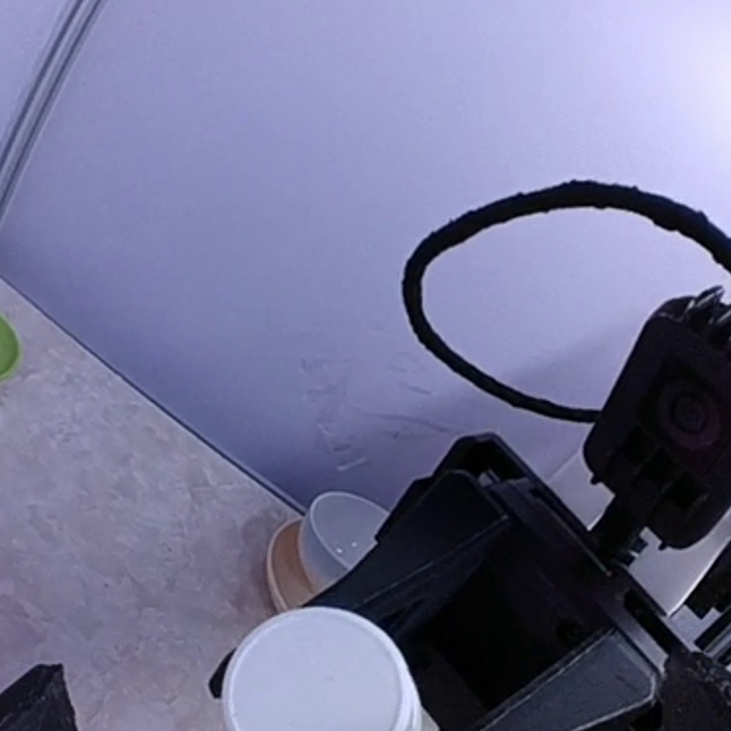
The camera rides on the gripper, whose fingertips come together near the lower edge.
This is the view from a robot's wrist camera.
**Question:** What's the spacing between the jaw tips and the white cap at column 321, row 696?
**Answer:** 0.007 meters

